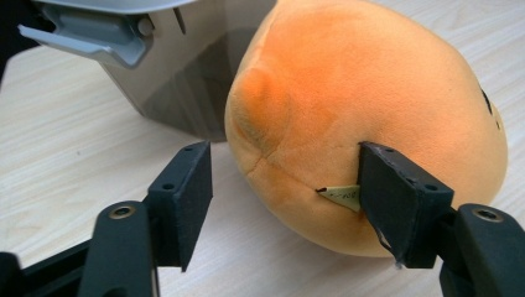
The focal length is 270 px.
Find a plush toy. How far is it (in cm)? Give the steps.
Location: (351, 77)
Endpoints: (305, 235), (425, 29)
Apparent span = √((425 − 305)² + (235 − 29)²) = 238 px
Physical span ≈ 10.2 cm
Distance = focal length × physical span / apparent span = 270 × 10.2 / 238 = 11.6 cm
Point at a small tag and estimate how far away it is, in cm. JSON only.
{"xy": [343, 194], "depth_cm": 10.1}
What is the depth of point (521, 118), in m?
0.208
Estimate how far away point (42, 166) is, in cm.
24.0
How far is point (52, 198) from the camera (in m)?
0.215
